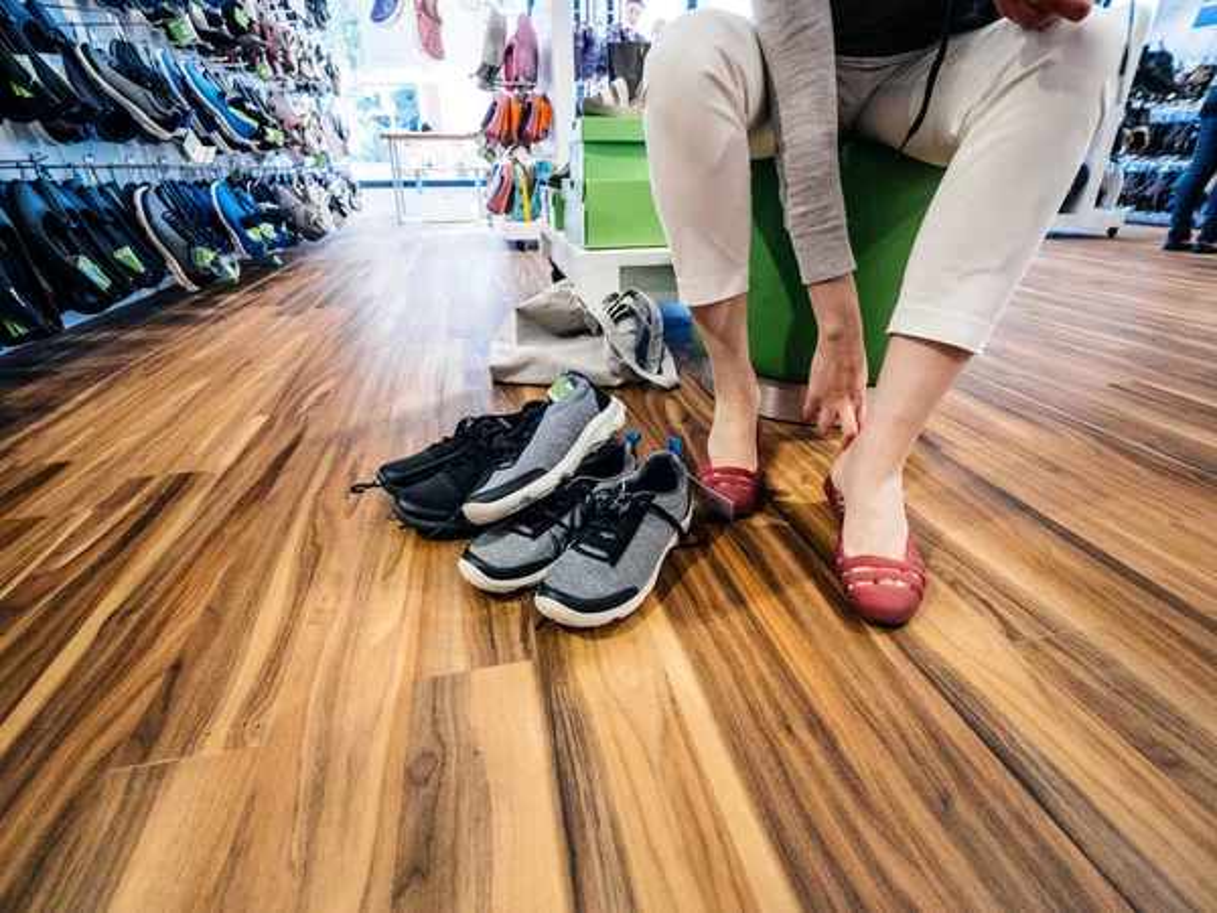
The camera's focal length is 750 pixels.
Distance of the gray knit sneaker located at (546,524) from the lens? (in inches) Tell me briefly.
Depth: 37.6in.
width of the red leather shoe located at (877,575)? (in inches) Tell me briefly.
Approximately 3.8in.
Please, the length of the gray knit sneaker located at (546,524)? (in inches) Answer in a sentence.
It's about 11.1in long.
